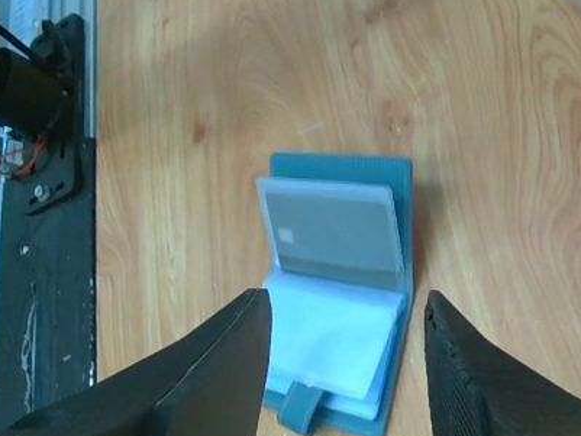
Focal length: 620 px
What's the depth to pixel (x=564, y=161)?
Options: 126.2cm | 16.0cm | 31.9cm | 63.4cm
31.9cm
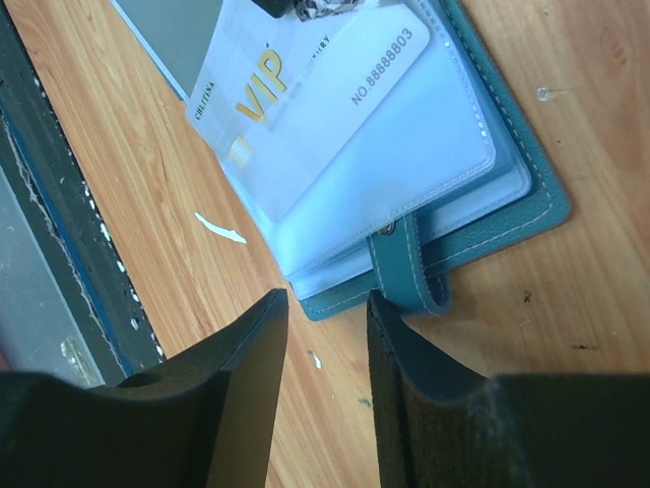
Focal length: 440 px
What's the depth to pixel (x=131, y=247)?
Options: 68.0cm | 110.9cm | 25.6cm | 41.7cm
25.6cm
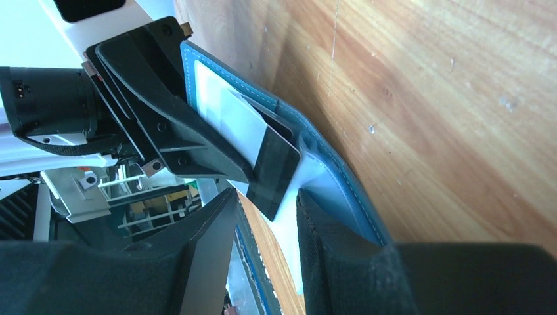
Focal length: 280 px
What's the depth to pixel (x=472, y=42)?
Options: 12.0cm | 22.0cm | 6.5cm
6.5cm
